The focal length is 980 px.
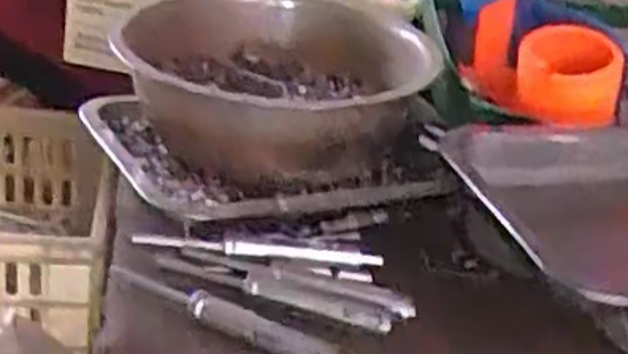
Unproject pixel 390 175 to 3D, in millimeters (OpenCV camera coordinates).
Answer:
(52, -1, 665)

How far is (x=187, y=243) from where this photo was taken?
1.997ft

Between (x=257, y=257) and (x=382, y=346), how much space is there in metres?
0.10

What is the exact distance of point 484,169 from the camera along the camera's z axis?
62.4 cm

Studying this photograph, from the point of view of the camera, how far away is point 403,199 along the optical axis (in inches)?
26.85

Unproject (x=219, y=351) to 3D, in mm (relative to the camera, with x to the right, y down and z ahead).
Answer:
(-51, 95, 529)

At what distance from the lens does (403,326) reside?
1.862 ft

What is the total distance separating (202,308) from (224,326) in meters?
0.02

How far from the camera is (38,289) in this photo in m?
1.15

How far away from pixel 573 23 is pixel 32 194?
95.3 centimetres

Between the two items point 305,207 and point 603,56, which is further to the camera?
point 603,56

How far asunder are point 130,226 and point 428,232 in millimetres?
214

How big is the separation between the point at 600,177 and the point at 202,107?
10.69 inches

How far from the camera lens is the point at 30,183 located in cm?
143.2

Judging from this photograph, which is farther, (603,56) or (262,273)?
(603,56)

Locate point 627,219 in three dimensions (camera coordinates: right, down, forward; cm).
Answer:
(22.1, 3.0, 69.2)

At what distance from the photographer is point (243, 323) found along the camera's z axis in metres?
0.55

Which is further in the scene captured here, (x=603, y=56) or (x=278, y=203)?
(x=603, y=56)

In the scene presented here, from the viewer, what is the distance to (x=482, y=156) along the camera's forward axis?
0.62m

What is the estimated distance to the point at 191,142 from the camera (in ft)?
2.17

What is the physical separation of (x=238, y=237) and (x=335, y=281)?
69 mm
